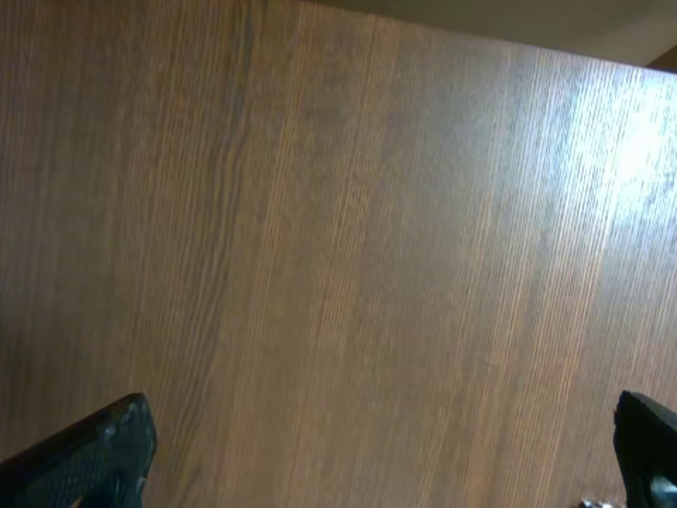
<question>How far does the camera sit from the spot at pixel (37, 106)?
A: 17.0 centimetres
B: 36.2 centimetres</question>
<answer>B: 36.2 centimetres</answer>
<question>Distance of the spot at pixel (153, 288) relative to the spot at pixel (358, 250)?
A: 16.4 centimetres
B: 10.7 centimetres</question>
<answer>A: 16.4 centimetres</answer>
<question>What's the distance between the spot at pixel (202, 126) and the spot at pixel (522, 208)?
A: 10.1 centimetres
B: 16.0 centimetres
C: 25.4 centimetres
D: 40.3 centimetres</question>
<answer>C: 25.4 centimetres</answer>
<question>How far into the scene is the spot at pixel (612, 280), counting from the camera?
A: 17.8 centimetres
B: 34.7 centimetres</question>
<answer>B: 34.7 centimetres</answer>
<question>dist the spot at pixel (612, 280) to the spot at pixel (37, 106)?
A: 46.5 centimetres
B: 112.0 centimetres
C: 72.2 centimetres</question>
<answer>A: 46.5 centimetres</answer>
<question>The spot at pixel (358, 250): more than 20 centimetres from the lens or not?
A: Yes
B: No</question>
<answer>A: Yes</answer>
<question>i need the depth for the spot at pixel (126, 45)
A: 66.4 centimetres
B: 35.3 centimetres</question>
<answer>B: 35.3 centimetres</answer>
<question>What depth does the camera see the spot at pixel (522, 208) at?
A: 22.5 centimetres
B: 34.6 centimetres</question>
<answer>B: 34.6 centimetres</answer>
